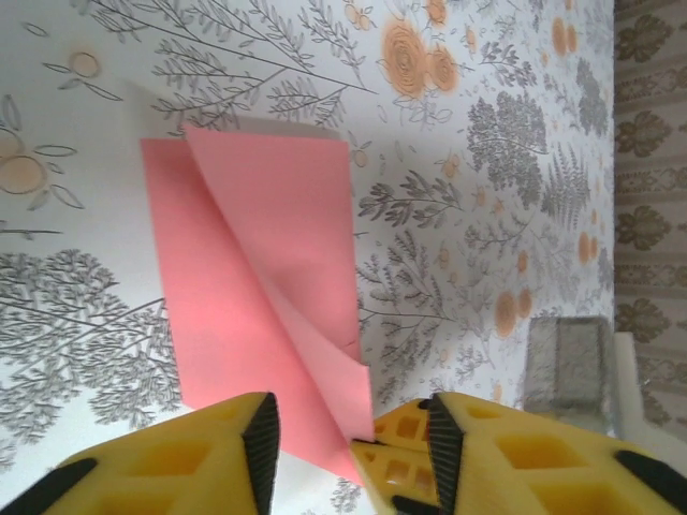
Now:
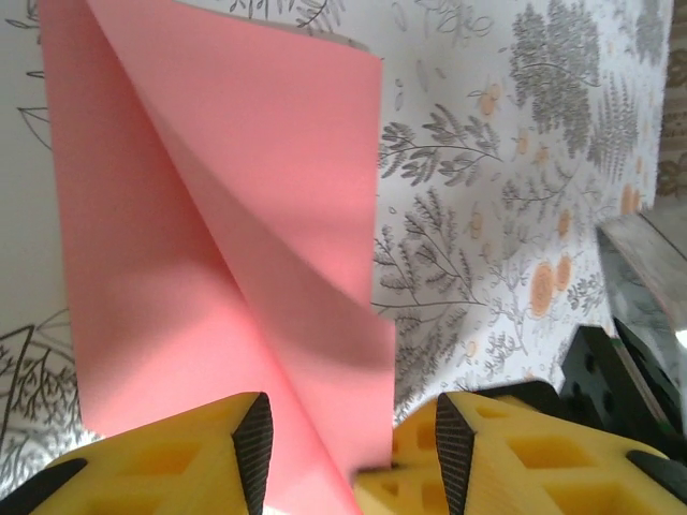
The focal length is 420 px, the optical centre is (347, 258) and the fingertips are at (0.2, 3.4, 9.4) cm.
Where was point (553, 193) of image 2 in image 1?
[510, 237]
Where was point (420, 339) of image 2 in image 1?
[401, 341]
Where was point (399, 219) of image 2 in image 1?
[384, 250]
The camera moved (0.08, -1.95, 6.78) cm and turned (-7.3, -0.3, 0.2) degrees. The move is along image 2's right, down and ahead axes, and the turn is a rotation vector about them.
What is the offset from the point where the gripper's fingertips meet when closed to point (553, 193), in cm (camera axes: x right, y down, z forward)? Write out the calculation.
Same point in image 1: (510, 237)
Lens distortion: small
Corrected for the turn = (510, 237) rotated by (7.3, 0.3, -0.2) degrees = (515, 182)
Shift in x = 515 - 553 = -38 px
Pixels from centre = 515 - 347 = 168 px
Depth = (focal length × move right - pixels from centre × move ahead) / shift = (420 × 0.08 - 168 × 6.78) / (-38) = (33.6 - 1139.04) / (-38) = -1105.44 / (-38) = 29.1 cm
Right of the camera ≈ 14.5 cm
Down from the camera ≈ -4.5 cm
From the fingertips = (right, down, depth) - fingertips = (14.5, -4.5, 29.1) - (0.2, 3.4, 9.4) = (14.3, -7.9, 19.7) cm
Between the fingers? no
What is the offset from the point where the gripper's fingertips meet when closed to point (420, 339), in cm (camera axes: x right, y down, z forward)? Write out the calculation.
Same point in image 1: (401, 341)
Lens distortion: small
Corrected for the turn = (401, 341) rotated by (7.3, 0.3, -0.2) degrees = (403, 286)
Shift in y = 286 - 339 = -53 px
Pixels from centre = 286 - 258 = 28 px
Depth = (focal length × move down - pixels from centre × move ahead) / shift = (420 × (-1.95) - 28 × 6.78) / (-53) = (-819 - 189.84) / (-53) = -1008.84 / (-53) = 19.0 cm
Right of the camera = (x - centre x) × depth / focal length = (420 - 347) × 19.0 / 420 = 3.3 cm
Down from the camera = (y - centre y) × depth / focal length = (339 - 258) × 19.0 / 420 = 3.7 cm
From the fingertips = (right, down, depth) - fingertips = (3.3, 3.7, 19.0) - (0.2, 3.4, 9.4) = (3.1, 0.3, 9.6) cm
Between the fingers? no
